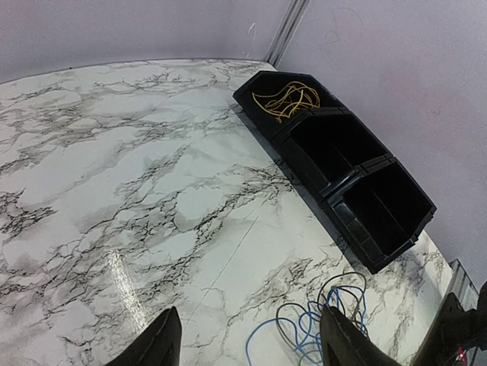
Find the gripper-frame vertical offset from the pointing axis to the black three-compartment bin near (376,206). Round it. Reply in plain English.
Move 0.12 metres down.
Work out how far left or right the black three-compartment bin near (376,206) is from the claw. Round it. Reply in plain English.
0.23 metres right.
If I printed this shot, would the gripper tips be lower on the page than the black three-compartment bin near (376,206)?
Yes.
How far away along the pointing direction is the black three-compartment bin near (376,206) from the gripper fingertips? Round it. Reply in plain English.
The black three-compartment bin near (376,206): 0.31 metres.
